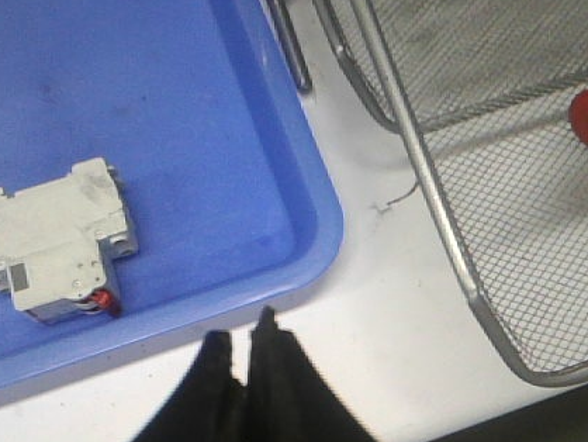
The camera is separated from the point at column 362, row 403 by 34.0 cm.
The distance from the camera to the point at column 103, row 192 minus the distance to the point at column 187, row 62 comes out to -6.9 cm.
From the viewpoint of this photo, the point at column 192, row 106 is 39.1 cm away.
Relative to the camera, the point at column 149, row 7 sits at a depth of 41.4 cm.
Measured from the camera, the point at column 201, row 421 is 8.7 cm away.
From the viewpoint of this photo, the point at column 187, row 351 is 34.4 cm away.
